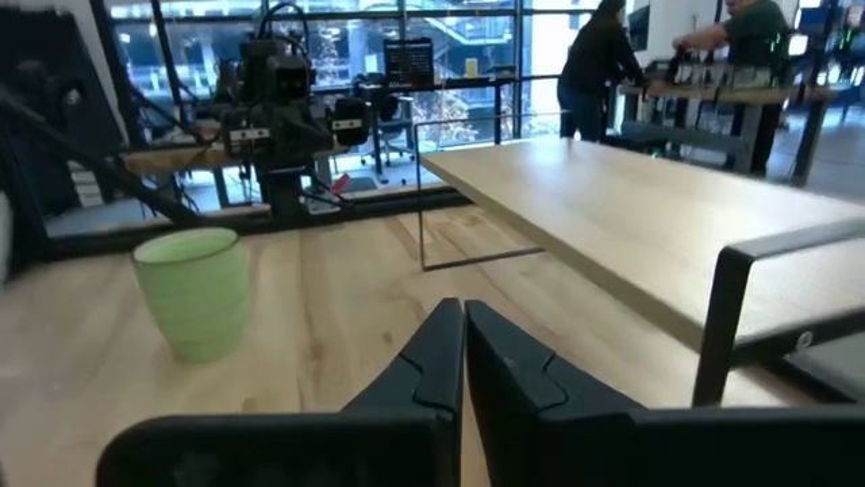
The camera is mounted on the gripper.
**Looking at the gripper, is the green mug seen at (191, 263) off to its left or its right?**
Left

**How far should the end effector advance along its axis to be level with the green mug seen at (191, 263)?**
22.8 centimeters

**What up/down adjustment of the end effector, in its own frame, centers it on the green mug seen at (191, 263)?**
8.3 centimeters down

